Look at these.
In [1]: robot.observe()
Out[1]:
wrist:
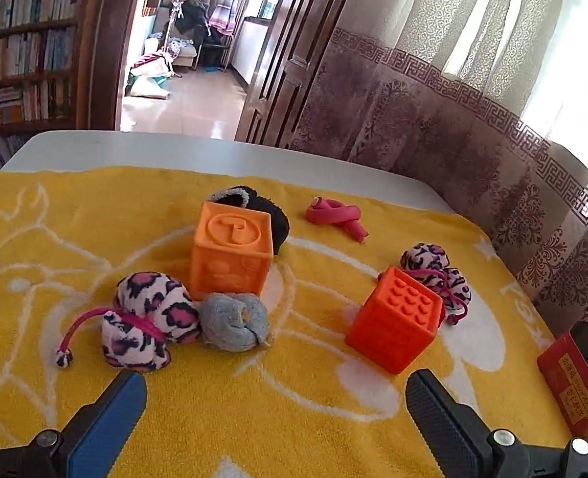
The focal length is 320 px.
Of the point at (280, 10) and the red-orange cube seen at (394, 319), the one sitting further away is the point at (280, 10).
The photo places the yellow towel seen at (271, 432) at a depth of 6.3 inches.
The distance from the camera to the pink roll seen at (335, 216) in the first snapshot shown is 13.8 inches.
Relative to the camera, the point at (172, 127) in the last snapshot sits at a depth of 86.4 inches.
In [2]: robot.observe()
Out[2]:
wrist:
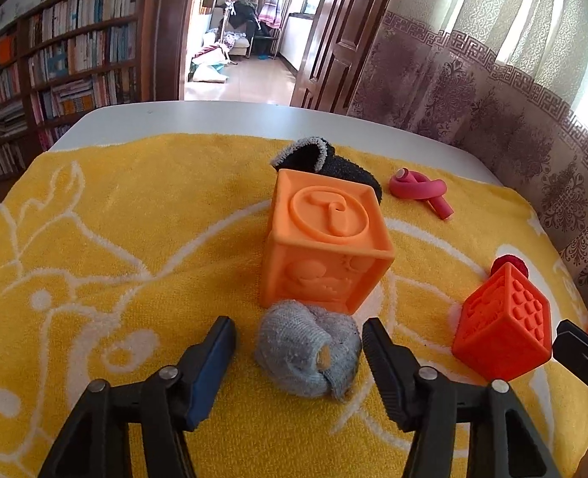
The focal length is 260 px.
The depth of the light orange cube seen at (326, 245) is 4.3 inches.
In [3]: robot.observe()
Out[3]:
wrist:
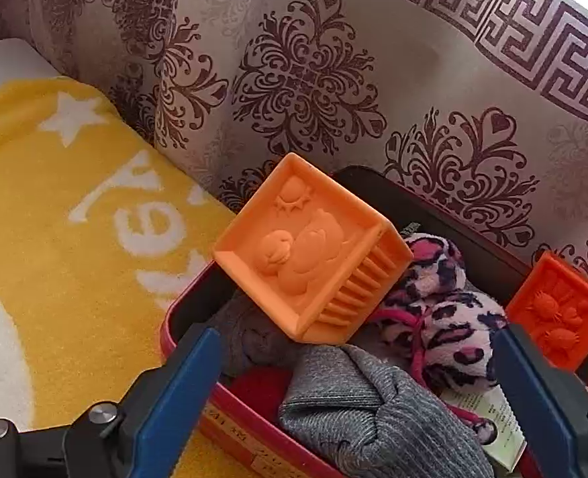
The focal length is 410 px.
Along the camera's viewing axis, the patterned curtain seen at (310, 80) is 11.2 inches out.
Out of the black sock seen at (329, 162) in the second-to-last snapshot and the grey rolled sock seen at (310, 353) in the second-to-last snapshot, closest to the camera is the grey rolled sock.
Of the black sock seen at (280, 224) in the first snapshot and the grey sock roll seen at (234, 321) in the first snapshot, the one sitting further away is the black sock.
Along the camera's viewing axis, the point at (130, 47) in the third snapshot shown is 13.5 inches out.
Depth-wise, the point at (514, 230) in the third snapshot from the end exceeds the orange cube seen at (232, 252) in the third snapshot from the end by 13.2 inches.
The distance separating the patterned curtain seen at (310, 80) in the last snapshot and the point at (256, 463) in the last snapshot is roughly 9.7 inches.
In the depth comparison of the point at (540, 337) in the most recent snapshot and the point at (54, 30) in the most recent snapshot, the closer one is the point at (540, 337) in the most recent snapshot.
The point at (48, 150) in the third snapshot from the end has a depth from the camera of 13.2 inches.
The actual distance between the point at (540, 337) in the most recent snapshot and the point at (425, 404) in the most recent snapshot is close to 4.1 inches.
